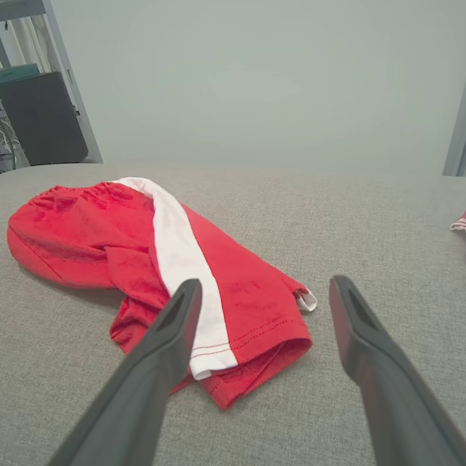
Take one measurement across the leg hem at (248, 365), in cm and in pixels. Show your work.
Real size ≈ 7.1 cm
Edges: (209, 393), (305, 325)
Apparent size = √((305 - 209)² + (393 - 325)²) = 118 px
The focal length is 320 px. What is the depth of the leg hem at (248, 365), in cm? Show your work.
Distance from the camera = focal length · real size / apparent size = 320 · 7.1 / 118 = 19.3 cm
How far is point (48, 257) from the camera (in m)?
0.282
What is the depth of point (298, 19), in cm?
65.0
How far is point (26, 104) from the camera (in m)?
1.474
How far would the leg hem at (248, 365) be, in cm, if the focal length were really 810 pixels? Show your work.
Distance from the camera = focal length · real size / apparent size = 810 · 7.1 / 118 = 48.7 cm
